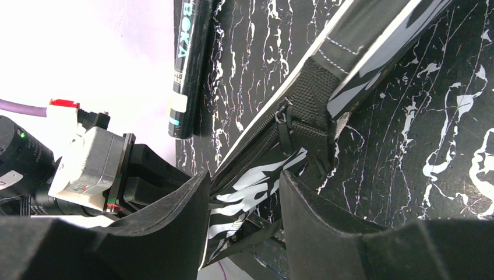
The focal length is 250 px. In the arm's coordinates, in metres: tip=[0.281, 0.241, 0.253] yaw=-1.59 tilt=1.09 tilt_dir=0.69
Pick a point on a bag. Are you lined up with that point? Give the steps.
Bag: at (373, 29)
Where the gripper would land if lowered vertically: (402, 143)
Error right in the image ≈ 0.068 m (measured in the arm's xy plane; from this camera angle, the point appears left of the landing spot)
Error up in the image ≈ 0.068 m
Image right, in the arm's axes = (cos(yaw), sin(yaw)) = (cos(-1.59), sin(-1.59)) = (-0.019, -1.000)
Image up, in the arm's axes = (-sin(yaw), cos(yaw)) = (1.000, -0.019)
Move = error right × image right + error up × image up = 0.068 × (-0.019, -1.000) + 0.068 × (1.000, -0.019) = (0.067, -0.069) m
Goal = tip + move = (0.281, 0.241) + (0.067, -0.069) = (0.348, 0.172) m
Length of the move = √(0.067² + (-0.069)²) = 0.096 m
Lined up (within 0.02 m)? 0.096 ≥ 0.02, so no
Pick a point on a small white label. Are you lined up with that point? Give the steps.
Small white label: at (13, 177)
Where the gripper would land if lowered vertically: (402, 143)
Error right in the image ≈ -0.162 m
Error up in the image ≈ -0.016 m
Image right, in the arm's axes = (cos(yaw), sin(yaw)) = (cos(-1.59), sin(-1.59)) = (-0.019, -1.000)
Image up, in the arm's axes = (-sin(yaw), cos(yaw)) = (1.000, -0.019)
Move = error right × image right + error up × image up = -0.162 × (-0.019, -1.000) + (-0.016) × (1.000, -0.019) = (-0.013, 0.162) m
Goal = tip + move = (0.281, 0.241) + (-0.013, 0.162) = (0.268, 0.403) m
Length of the move = √((-0.013)² + 0.162²) = 0.163 m
Lined up (within 0.02 m)? 0.163 ≥ 0.02, so no
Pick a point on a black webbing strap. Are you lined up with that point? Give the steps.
Black webbing strap: at (264, 233)
Where the gripper would land if lowered vertically: (402, 143)
Error right in the image ≈ -0.226 m
Error up in the image ≈ -0.199 m
Image right, in the arm's axes = (cos(yaw), sin(yaw)) = (cos(-1.59), sin(-1.59)) = (-0.019, -1.000)
Image up, in the arm's axes = (-sin(yaw), cos(yaw)) = (1.000, -0.019)
Move = error right × image right + error up × image up = -0.226 × (-0.019, -1.000) + (-0.199) × (1.000, -0.019) = (-0.195, 0.230) m
Goal = tip + move = (0.281, 0.241) + (-0.195, 0.230) = (0.086, 0.471) m
Length of the move = √((-0.195)² + 0.230²) = 0.302 m
Lined up (within 0.02 m)? 0.302 ≥ 0.02, so no
